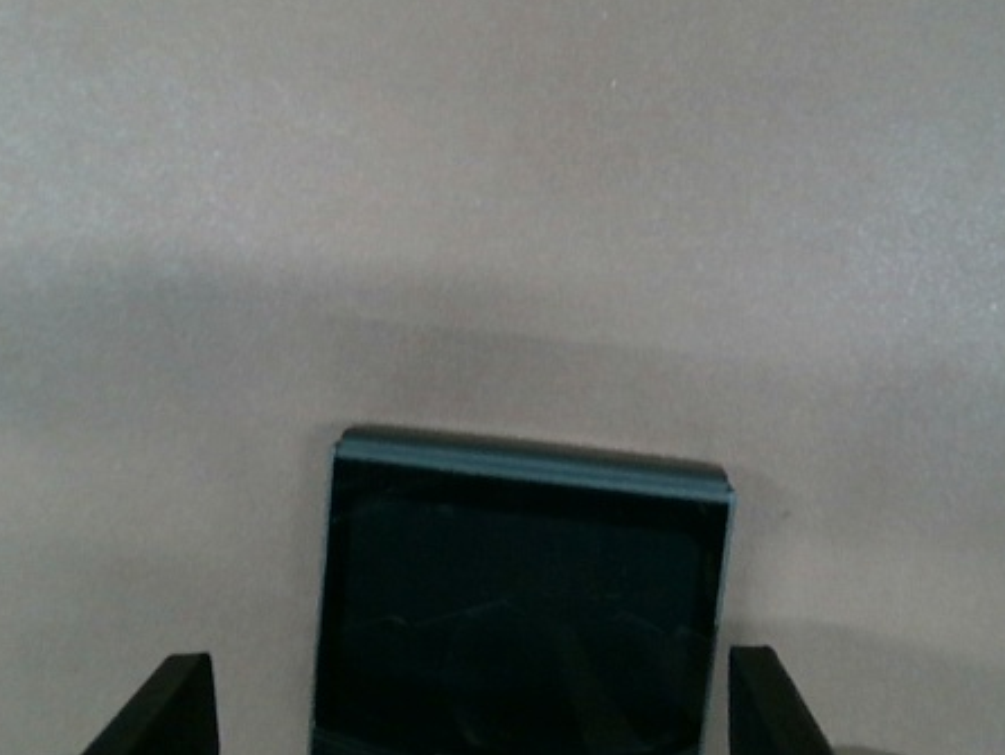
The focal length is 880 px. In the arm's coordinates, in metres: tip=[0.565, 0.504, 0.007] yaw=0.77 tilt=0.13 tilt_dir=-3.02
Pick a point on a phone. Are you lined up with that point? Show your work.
Phone: at (521, 672)
Where the gripper would land: (473, 665)
Gap right in the picture ~ 0.010 m
Gap up in the picture ~ 0.002 m
Picture right, in the arm's axes = (cos(yaw), sin(yaw)) = (cos(0.77), sin(0.77)) = (0.718, 0.696)
Picture up, in the arm's axes = (-sin(yaw), cos(yaw)) = (-0.696, 0.718)
Move = gap right * picture right + gap up * picture up = 0.010 * (0.718, 0.696) + 0.002 * (-0.696, 0.718) = (0.006, 0.008) m
Goal = tip + move = (0.565, 0.504) + (0.006, 0.008) = (0.571, 0.512) m
Distance to move = sqrt(0.006**2 + 0.008**2) = 0.010 m
Lined up (within 0.02 m)? 0.010 < 0.02, so yes
